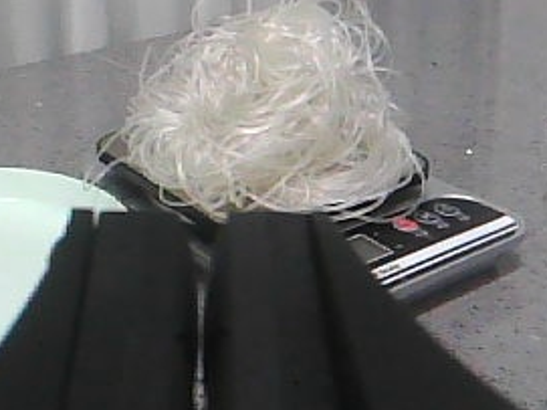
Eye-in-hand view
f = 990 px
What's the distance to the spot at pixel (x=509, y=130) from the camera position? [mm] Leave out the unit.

673

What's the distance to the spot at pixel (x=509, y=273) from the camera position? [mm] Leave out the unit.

495

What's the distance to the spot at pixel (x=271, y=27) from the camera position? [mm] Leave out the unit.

493

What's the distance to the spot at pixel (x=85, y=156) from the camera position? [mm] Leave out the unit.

623

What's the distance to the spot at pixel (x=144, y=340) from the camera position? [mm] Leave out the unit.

91

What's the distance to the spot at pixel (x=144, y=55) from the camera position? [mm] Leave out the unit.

832

